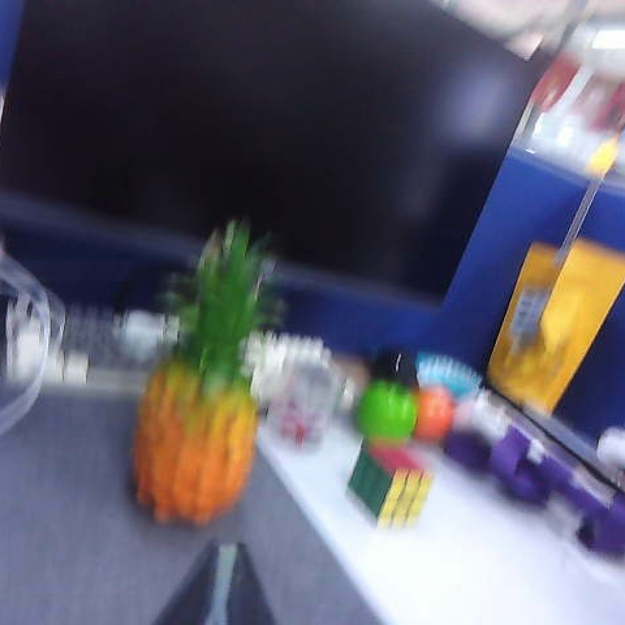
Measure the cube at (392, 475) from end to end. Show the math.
Physical span ≈ 8.2 cm
Opposite edges: (377, 520), (402, 447)
Span in the image = √((402 − 377)² + (520 − 447)²) = 77 px
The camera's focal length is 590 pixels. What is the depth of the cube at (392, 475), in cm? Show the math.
Depth = focal length × physical span / span in the image = 590 × 8.2 / 77 = 62.8 cm
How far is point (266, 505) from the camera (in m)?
0.525
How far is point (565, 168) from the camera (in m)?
1.054
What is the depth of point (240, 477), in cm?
45.8
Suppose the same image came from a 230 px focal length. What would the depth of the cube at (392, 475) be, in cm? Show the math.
Depth = focal length × physical span / span in the image = 230 × 8.2 / 77 = 24.5 cm
